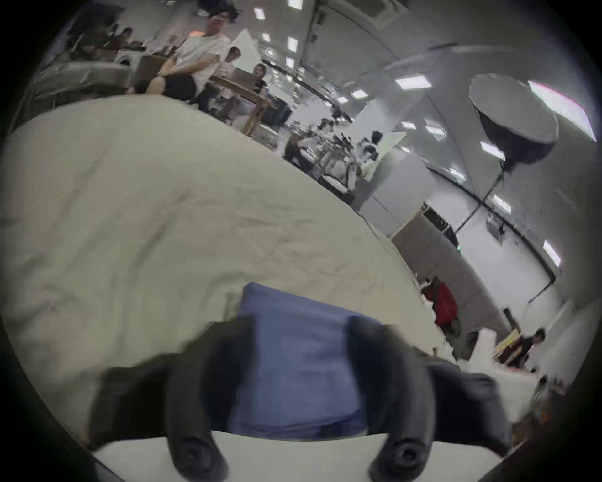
Q: Estimate the distance that separates the spot at pixel (341, 153) and the spot at pixel (422, 348).
A. 12 feet B. 8 feet
A: A
Q: Checking: how far is the spot at pixel (389, 193) from my camera right now?
A. 19 feet B. 35 feet C. 10 feet D. 66 feet
A: C
Q: From the spot at pixel (188, 218), how far is the spot at pixel (377, 227)?
A. 6 feet B. 12 feet C. 23 feet
A: B
Q: Does the camera see the spot at pixel (426, 224) from a shorter distance than the spot at pixel (377, 227)?
A. No B. Yes
A: B
Q: Distance of the spot at pixel (341, 153) from the lens?
A. 11 feet B. 6 feet C. 22 feet
A: A
Q: How far from the camera would you say the spot at pixel (448, 174) is?
A. 9 feet B. 20 feet
A: B
